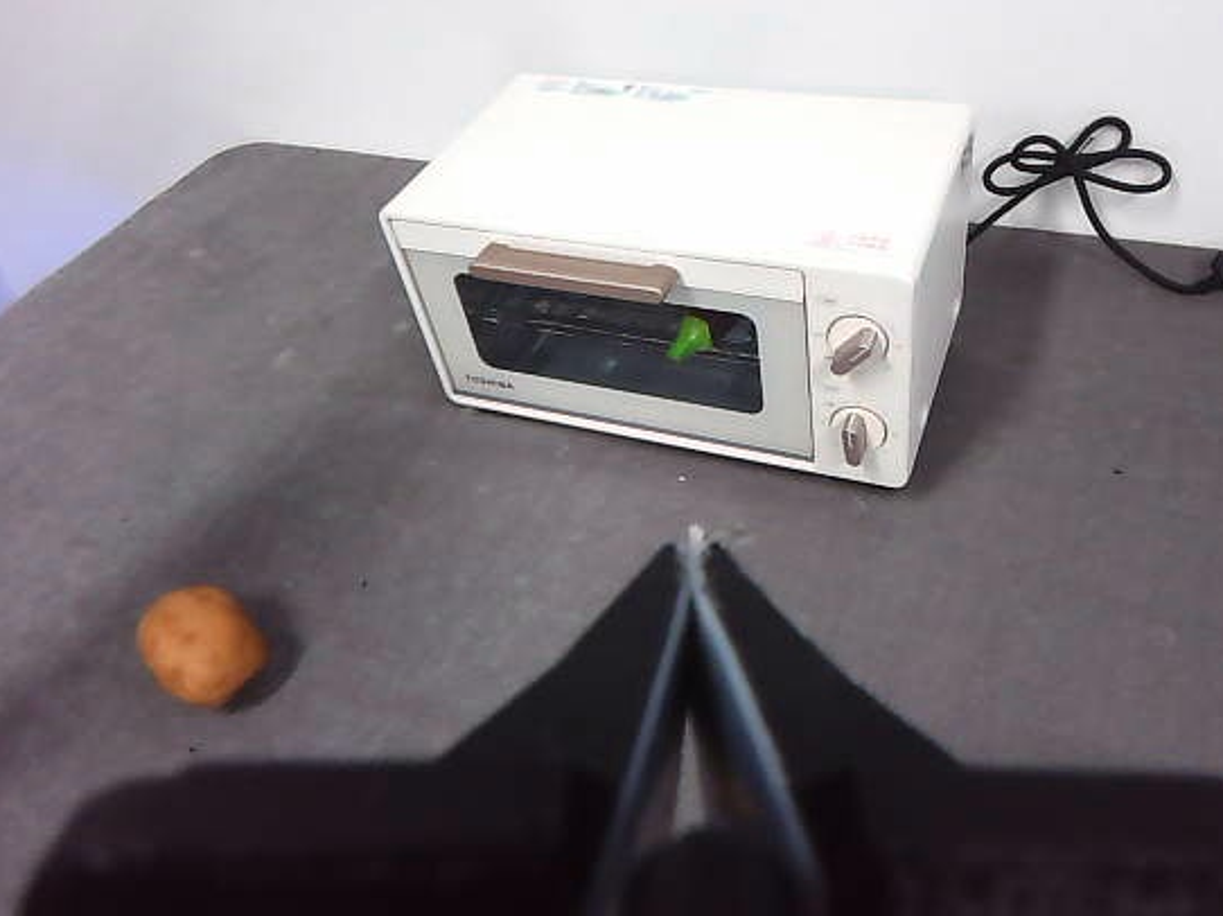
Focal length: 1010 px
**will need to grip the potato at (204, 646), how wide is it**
7.7 cm

